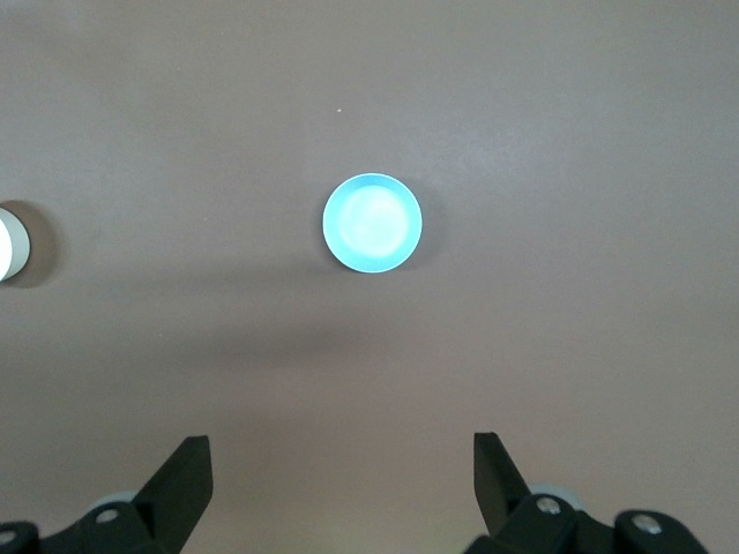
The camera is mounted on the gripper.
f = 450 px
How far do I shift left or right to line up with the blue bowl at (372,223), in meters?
0.015 meters to the right
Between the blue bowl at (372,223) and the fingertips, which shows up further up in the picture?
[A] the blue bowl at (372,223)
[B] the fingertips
A
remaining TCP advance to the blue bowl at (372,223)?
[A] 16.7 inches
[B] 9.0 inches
A
